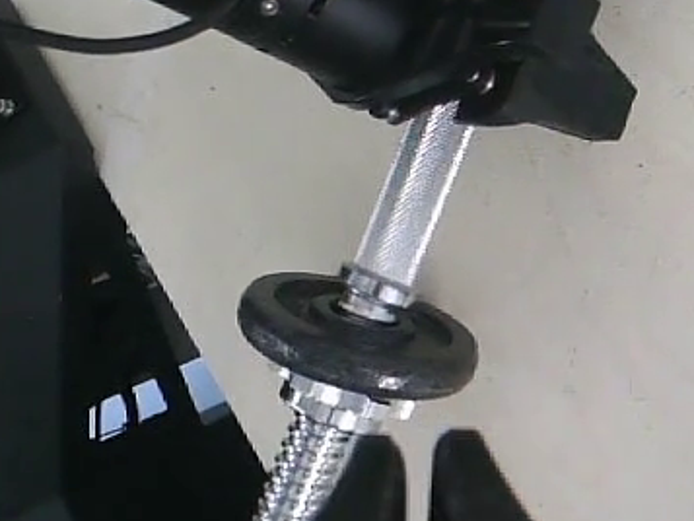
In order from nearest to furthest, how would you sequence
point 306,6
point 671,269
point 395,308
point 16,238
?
point 306,6
point 395,308
point 671,269
point 16,238

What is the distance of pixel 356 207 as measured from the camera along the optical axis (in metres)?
0.425

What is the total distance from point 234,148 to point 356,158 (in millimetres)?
65

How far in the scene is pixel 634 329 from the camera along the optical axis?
0.365 metres

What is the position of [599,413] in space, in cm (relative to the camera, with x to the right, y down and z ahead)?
(9.8, 5.9, 36.8)

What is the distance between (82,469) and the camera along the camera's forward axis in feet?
1.745

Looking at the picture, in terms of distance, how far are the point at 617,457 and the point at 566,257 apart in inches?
3.16

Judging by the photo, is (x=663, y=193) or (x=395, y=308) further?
(x=663, y=193)

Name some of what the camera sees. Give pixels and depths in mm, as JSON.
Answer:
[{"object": "dumbbell bar", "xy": [407, 208], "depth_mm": 312}, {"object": "single disc", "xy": [358, 341], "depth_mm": 301}]

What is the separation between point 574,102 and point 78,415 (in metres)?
0.345

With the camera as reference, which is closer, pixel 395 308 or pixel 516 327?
pixel 395 308

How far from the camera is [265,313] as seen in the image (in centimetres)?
30.3

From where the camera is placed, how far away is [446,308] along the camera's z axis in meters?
0.401

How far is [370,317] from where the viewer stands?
1.041 feet

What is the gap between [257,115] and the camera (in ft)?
1.488

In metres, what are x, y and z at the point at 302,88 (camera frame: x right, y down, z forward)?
(-0.020, -0.079, 0.444)

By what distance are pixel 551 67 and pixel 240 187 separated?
214mm

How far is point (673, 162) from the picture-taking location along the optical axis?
1.194 ft
